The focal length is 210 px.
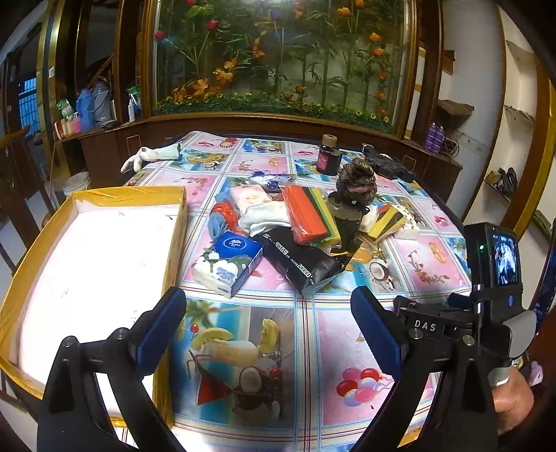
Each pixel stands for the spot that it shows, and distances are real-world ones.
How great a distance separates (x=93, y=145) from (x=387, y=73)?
2166mm

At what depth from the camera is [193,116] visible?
1.183 metres

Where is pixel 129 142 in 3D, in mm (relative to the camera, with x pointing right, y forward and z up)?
(-972, 1199, 605)

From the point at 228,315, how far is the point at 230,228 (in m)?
0.124

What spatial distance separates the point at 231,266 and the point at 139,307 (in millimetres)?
112

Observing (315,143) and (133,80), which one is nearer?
(315,143)

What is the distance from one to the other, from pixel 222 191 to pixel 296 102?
1139mm

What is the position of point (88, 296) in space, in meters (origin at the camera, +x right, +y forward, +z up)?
(-0.211, 0.179, -0.080)

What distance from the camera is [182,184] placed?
1.316ft

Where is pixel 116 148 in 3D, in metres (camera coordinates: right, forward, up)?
(-1.050, 1.153, 0.558)

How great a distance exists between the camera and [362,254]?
28.2cm

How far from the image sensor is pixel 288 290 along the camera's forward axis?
0.754 ft

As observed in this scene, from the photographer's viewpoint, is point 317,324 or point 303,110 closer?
point 317,324

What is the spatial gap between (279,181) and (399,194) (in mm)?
309

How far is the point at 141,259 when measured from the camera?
235mm

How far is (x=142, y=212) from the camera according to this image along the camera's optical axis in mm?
305

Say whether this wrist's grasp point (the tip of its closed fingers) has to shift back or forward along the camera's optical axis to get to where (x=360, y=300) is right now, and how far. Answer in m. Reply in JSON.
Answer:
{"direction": "back", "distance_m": 0.033}

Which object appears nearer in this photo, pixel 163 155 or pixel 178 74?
pixel 163 155

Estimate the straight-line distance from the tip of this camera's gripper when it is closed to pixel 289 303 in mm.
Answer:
99

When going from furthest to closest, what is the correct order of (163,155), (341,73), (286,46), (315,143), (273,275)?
(341,73) → (286,46) → (315,143) → (163,155) → (273,275)

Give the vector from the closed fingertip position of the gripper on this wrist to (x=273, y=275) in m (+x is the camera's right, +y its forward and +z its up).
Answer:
(0.007, 0.114, -0.020)

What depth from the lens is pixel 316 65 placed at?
1060 millimetres

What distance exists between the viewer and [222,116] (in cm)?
119.4

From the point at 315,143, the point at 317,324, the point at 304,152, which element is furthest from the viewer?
the point at 315,143

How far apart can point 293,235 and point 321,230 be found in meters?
0.029

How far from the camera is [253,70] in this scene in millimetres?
1076

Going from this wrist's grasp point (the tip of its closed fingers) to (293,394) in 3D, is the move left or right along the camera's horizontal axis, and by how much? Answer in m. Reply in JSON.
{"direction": "right", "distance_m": 0.022}
